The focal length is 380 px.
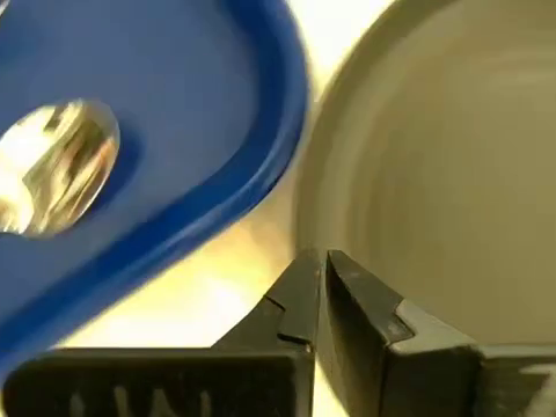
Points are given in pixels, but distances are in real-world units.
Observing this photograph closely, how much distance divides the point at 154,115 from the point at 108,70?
29mm

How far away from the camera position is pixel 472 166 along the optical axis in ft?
0.615

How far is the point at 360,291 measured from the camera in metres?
0.078

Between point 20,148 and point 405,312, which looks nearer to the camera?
point 405,312

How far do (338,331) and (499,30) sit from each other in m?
0.183

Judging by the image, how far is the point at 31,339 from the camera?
0.163 metres

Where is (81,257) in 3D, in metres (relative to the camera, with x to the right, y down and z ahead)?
(-0.093, 0.023, 0.182)

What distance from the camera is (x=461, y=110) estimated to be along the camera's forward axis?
18.6 cm

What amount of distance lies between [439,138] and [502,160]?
0.036m

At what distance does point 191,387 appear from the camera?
35mm

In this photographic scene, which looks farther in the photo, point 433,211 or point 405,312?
point 433,211

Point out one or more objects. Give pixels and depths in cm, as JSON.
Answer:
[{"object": "plate", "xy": [505, 174], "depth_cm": 18.9}]

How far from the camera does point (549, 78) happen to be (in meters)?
0.191

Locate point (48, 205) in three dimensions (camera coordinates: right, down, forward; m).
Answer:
(-0.100, -0.001, 0.168)

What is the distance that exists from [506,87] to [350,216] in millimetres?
106

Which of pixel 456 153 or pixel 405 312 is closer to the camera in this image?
pixel 405 312

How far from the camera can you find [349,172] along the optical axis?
0.182 metres

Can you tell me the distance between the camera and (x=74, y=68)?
0.176 metres
